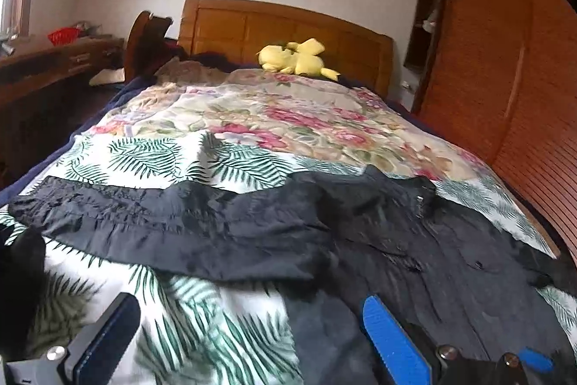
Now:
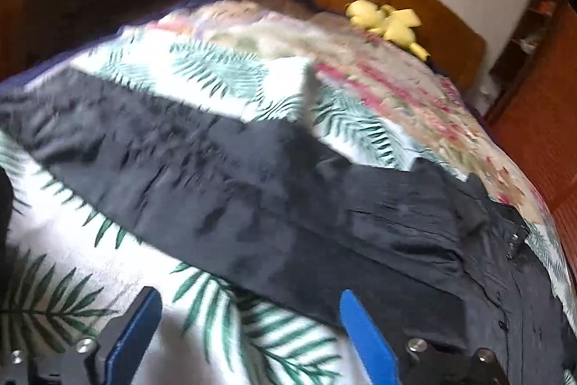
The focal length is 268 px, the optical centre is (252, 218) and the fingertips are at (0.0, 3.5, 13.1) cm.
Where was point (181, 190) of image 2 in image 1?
[125, 232]
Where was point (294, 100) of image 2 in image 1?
[193, 166]
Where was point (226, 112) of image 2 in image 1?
[151, 186]
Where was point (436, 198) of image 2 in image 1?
[299, 197]
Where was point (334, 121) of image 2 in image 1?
[229, 169]
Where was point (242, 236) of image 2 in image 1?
[157, 246]
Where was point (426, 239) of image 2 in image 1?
[284, 224]
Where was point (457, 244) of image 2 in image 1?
[318, 221]
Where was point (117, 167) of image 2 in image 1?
[93, 229]
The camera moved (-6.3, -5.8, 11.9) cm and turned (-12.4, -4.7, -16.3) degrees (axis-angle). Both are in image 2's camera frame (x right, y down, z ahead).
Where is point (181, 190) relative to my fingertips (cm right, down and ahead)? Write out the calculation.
Same point in image 1: (125, 232)
Lens distortion: small
Corrected for the turn = (125, 232) rotated by (12.4, 4.7, 16.3) degrees = (157, 142)
Parallax in y = 142 - 190 = -48 px
Pixels from centre = 142 - 218 = -76 px
Depth = (focal length * move down - pixels from centre * move ahead) / parallax = (268 * (-5.8) - (-76) * 11.9) / (-48) = (-1554.4 - (-904.4)) / (-48) = -650 / (-48) = 13.5 cm
Right of the camera ≈ -3.7 cm
Down from the camera ≈ -1.5 cm
Offset = (right, down, depth) - fingertips = (-3.7, -1.5, 13.5) - (0.0, 3.5, 13.1) = (-3.7, -5.0, 0.4) cm
Is that point where the fingertips would close? no
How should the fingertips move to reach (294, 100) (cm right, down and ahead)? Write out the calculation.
Same point in image 1: (193, 166)
Lens distortion: too large to triangulate
Depth ≈ 24.7 cm
Right of the camera ≈ 4.3 cm
Down from the camera ≈ -11.8 cm
Offset = (right, down, depth) - fingertips = (4.3, -11.8, 24.7) - (0.0, 3.5, 13.1) = (4.3, -15.3, 11.6) cm
Is that point where the fingertips would close? no
